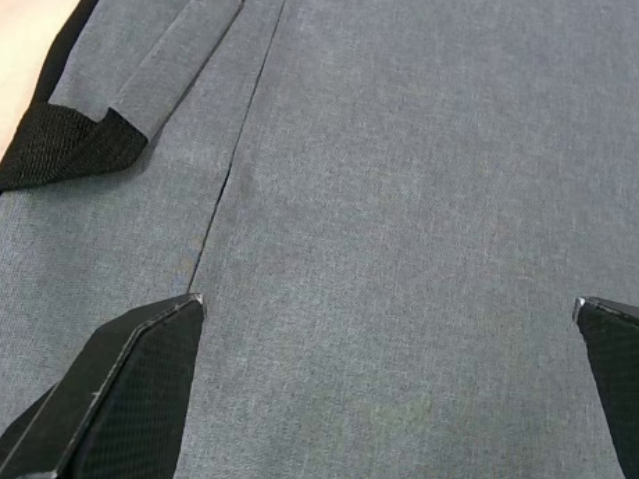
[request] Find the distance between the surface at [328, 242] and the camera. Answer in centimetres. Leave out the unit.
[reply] 21.6
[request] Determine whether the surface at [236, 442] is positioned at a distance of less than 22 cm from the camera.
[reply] Yes
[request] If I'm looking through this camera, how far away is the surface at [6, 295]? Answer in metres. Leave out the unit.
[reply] 0.192
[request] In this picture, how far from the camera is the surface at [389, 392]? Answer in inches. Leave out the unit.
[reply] 7.4
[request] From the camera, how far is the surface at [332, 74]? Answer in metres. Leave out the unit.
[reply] 0.263
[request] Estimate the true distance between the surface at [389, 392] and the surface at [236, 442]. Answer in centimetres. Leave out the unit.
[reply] 5.5
